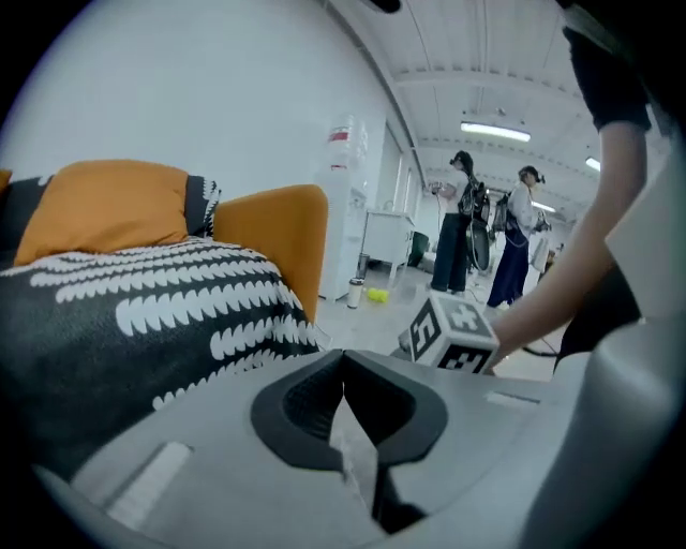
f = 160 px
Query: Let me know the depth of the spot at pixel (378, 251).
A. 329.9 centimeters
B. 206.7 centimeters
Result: B.
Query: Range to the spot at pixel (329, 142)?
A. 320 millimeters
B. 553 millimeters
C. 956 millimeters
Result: C.
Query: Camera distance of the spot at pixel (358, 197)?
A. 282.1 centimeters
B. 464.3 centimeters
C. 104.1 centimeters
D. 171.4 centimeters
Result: C.
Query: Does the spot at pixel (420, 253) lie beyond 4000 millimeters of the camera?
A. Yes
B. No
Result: B.
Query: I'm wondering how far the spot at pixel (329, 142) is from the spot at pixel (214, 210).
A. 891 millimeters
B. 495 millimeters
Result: A.
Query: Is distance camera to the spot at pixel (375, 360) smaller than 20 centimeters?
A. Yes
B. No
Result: A.
